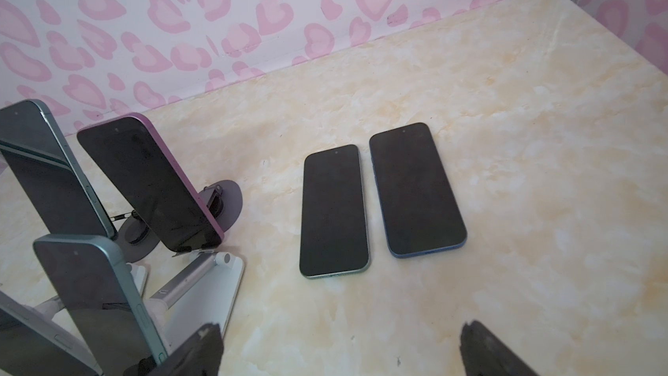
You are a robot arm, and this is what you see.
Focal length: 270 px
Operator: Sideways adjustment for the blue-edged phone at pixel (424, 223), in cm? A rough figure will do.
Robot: 8 centimeters to the right
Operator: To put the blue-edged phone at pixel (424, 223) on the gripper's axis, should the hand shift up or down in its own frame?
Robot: Down
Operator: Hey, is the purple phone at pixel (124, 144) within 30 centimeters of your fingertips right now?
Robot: Yep
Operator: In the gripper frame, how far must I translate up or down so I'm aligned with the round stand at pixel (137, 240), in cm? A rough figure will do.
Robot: 13 centimeters down
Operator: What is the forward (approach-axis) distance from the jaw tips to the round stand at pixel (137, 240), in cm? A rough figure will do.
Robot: 22 centimeters
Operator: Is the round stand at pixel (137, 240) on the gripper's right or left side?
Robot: Left
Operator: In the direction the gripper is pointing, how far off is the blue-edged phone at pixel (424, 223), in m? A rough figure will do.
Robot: 0.15 meters
